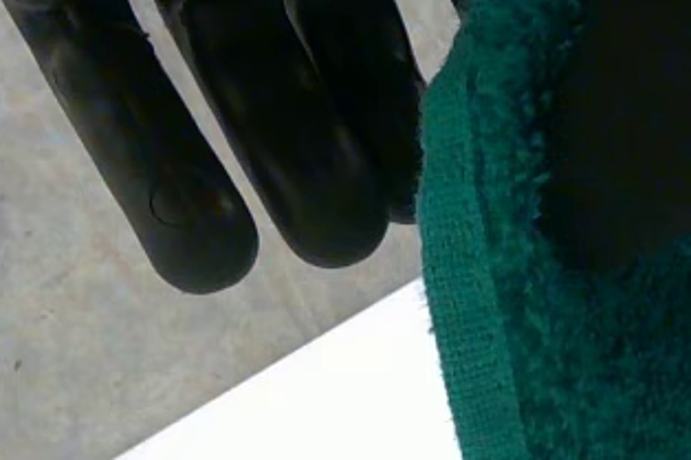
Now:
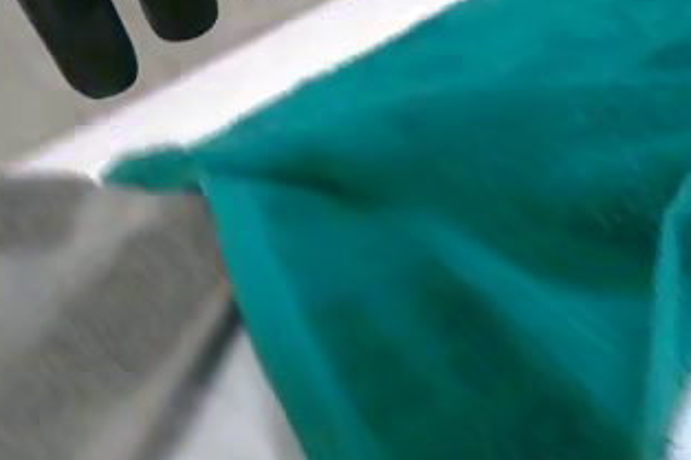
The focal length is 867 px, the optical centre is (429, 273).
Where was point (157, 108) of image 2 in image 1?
out of view
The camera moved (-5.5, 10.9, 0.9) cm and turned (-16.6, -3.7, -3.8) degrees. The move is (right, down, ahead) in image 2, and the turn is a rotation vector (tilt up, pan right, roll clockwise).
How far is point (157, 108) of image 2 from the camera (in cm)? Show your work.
Match in image 1: out of view, so can't triangulate
Depth by eye: about 63.4 cm
